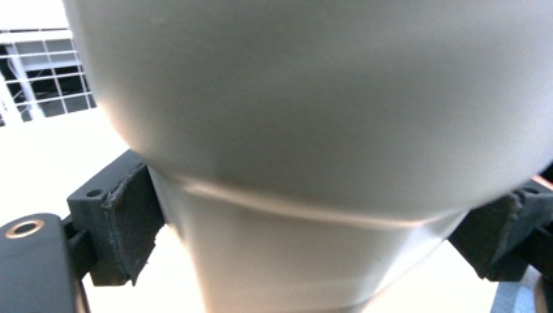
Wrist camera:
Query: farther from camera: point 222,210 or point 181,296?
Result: point 181,296
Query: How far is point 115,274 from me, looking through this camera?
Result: 7.2 cm
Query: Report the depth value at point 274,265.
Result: 6.9 cm
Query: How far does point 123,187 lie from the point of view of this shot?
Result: 7.0 cm
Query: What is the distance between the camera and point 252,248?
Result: 6.6 cm
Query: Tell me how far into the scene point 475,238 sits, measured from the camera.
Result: 7.5 cm
